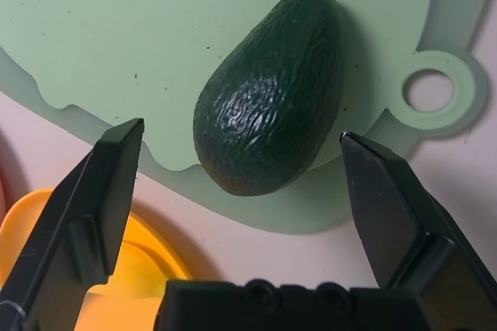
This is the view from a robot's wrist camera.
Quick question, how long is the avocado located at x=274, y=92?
0.077 meters
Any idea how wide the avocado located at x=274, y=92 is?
0.051 meters
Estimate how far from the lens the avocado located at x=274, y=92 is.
0.124 meters
